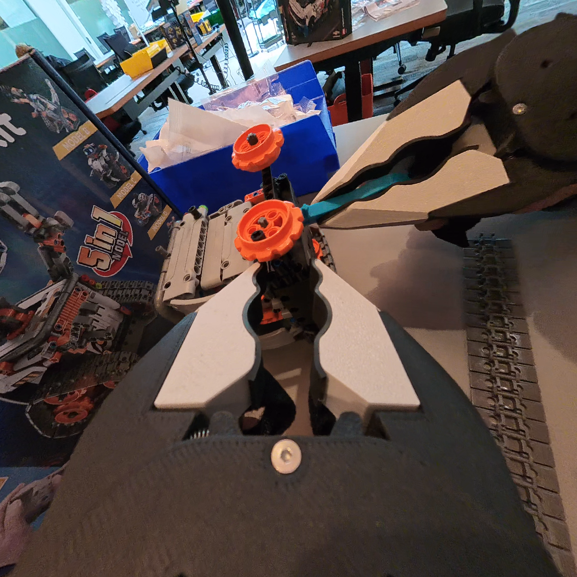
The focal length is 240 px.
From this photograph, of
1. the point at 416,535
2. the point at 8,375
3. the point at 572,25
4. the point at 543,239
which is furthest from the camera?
the point at 543,239

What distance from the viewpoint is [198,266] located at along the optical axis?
0.168 m

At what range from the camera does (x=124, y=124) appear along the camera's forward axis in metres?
1.747

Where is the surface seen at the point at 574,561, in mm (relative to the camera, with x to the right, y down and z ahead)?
(144, 138, 122)

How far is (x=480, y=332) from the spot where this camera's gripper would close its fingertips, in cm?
16.5

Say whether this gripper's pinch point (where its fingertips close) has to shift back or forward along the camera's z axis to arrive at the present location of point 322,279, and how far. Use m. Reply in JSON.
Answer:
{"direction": "back", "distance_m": 0.038}

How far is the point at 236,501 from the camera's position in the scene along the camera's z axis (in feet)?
0.142

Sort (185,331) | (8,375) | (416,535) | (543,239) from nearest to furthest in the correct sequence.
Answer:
(416,535) → (185,331) → (8,375) → (543,239)

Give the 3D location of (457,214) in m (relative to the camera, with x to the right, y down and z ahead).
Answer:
(0.093, -0.041, 0.133)

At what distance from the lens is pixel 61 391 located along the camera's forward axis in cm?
19.3

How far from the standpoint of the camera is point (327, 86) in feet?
5.597

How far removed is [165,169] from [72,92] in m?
0.122

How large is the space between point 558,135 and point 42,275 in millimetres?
329

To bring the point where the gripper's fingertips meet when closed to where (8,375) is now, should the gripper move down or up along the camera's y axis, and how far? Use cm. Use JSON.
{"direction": "down", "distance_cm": 7.6}

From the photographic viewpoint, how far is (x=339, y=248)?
287 millimetres

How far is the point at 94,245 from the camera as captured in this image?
0.211 m

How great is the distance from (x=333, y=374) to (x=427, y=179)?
0.127 m

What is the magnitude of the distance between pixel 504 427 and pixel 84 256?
337 mm

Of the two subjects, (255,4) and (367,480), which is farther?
(255,4)

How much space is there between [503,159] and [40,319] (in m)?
0.320

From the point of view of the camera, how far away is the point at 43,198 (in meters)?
0.182

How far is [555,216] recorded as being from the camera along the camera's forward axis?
22.7 cm

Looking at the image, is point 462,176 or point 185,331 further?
point 462,176

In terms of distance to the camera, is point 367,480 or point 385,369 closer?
point 367,480

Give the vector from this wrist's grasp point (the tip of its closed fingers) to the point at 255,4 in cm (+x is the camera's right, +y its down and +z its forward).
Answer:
(-49.8, -428.4, 350.8)

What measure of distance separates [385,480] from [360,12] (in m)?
1.858

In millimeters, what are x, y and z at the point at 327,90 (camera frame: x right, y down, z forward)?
(275, -1398, 1710)
